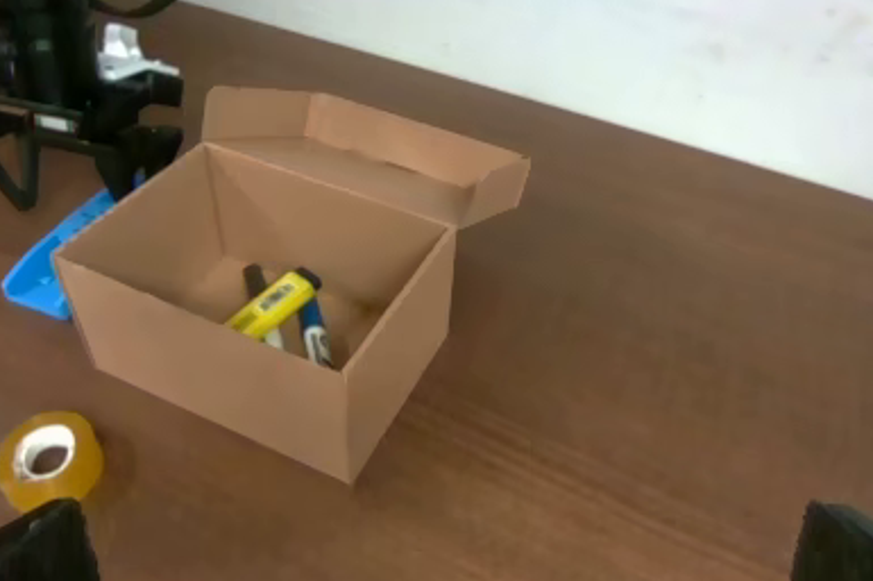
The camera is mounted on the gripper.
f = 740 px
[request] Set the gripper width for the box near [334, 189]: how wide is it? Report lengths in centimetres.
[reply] Close to 21.4 centimetres.
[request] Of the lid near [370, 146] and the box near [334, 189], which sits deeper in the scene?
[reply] The lid lies farther out.
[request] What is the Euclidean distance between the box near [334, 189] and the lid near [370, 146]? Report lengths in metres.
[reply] ~0.134 metres
